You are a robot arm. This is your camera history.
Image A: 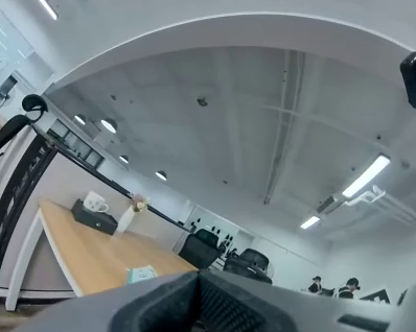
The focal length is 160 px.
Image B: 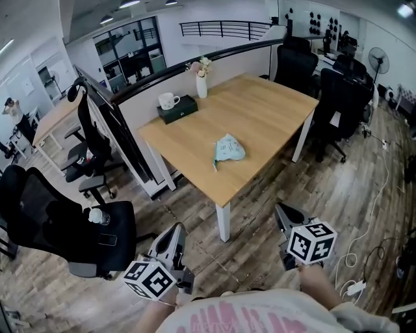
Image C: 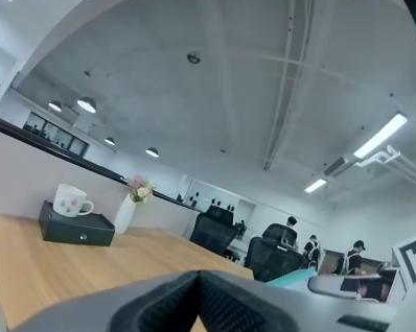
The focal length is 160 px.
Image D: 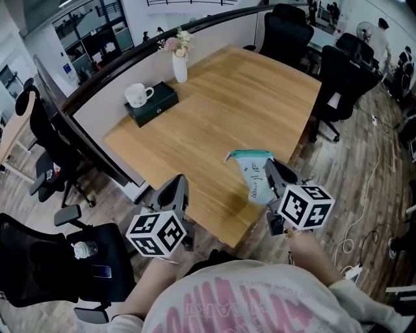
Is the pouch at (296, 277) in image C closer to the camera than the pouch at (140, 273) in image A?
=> yep
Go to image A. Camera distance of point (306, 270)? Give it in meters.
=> about 3.83 m
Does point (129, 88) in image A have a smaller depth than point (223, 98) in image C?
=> nope
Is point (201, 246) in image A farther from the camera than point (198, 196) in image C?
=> nope
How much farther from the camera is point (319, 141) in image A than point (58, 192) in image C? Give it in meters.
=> 2.26 m
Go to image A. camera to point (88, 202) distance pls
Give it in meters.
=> about 0.68 m
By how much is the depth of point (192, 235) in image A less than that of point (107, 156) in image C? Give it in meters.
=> 3.43 m
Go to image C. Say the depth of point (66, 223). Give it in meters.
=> about 0.34 m
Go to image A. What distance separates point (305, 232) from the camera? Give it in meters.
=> about 4.58 m
